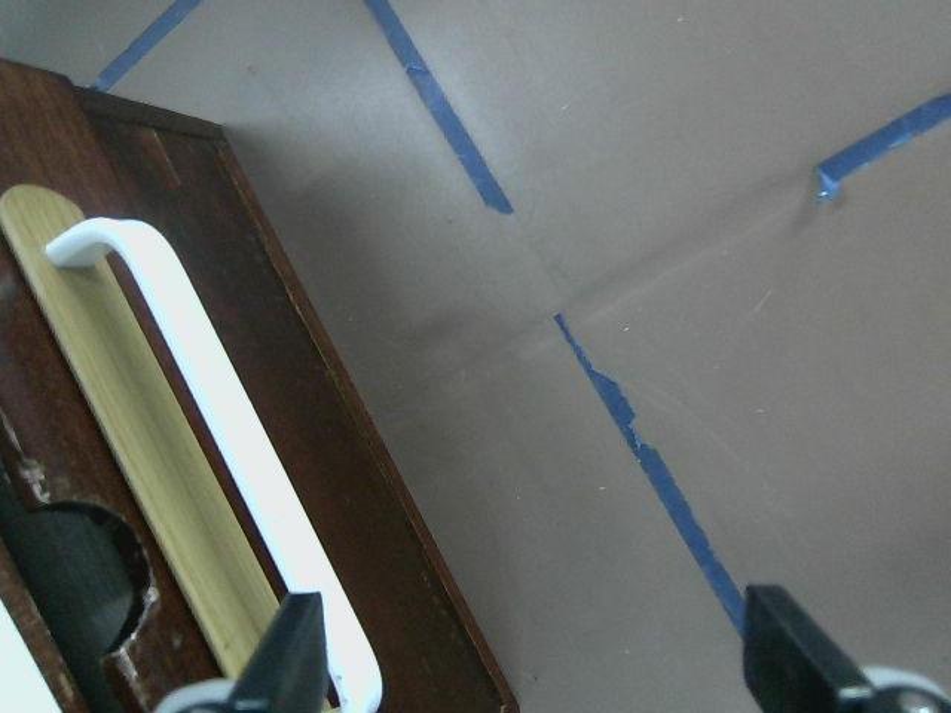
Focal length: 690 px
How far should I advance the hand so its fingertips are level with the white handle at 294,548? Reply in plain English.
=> The gripper's remaining advance to be level with the white handle at 294,548 is 1.1 inches.
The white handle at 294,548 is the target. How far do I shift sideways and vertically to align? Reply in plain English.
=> To point right at the white handle at 294,548, I need to shift 2.5 inches left and 0.1 inches up.
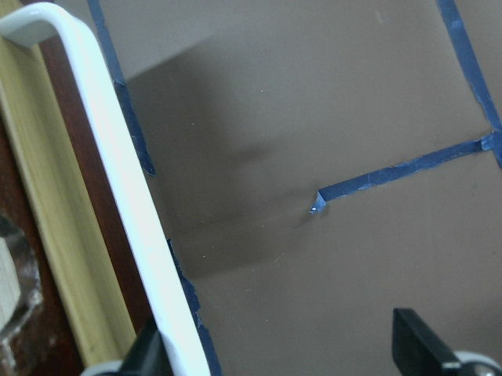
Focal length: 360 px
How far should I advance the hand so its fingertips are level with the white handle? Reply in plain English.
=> The gripper's remaining advance to be level with the white handle is 0.6 inches.
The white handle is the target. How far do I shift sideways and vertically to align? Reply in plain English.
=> To point right at the white handle, I need to shift 4.3 inches left and 5.3 inches up.
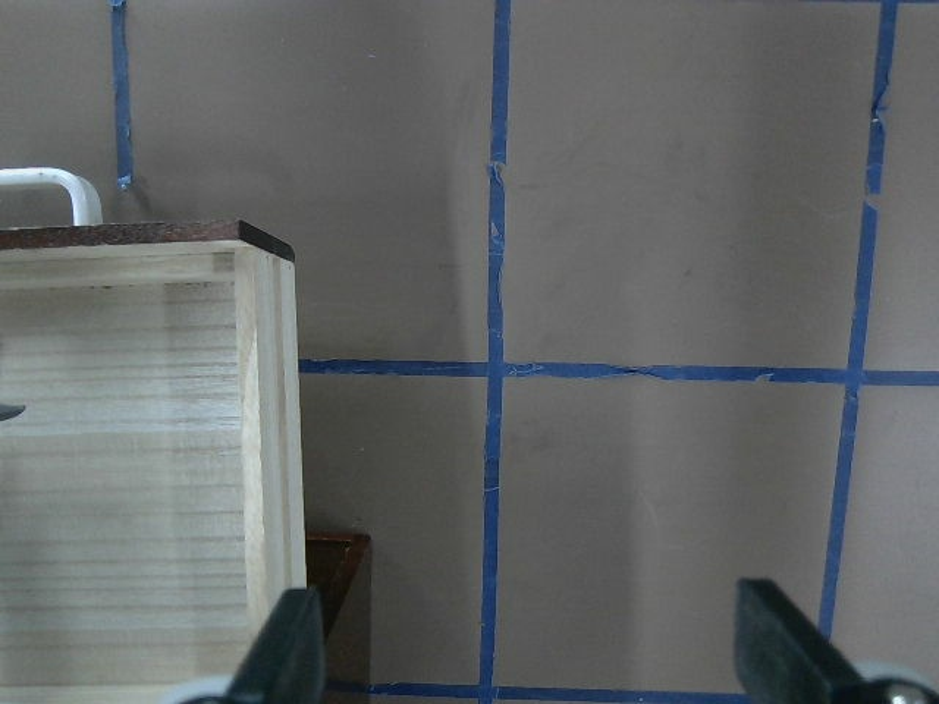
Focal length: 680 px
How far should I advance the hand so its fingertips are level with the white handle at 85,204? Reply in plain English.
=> The gripper's remaining advance to be level with the white handle at 85,204 is 6.8 inches.
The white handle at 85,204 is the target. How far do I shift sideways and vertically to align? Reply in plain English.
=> To point right at the white handle at 85,204, I need to shift 7.7 inches left and 4.5 inches up.
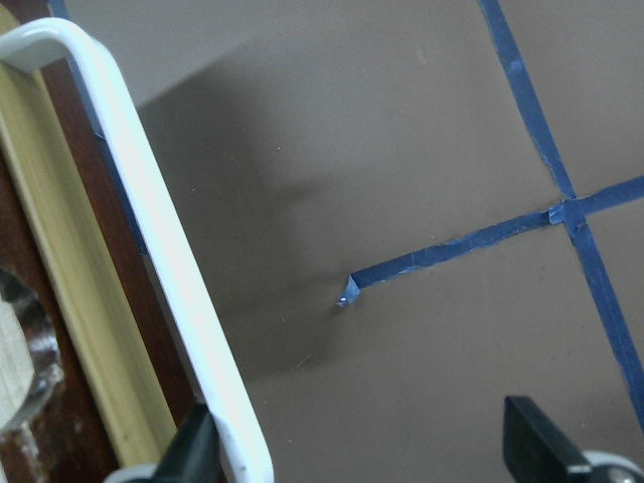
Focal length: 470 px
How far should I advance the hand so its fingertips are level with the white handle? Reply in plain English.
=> The gripper's remaining advance to be level with the white handle is 0.5 inches.
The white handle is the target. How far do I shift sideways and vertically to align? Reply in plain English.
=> To point right at the white handle, I need to shift 4.4 inches left and 5.0 inches up.
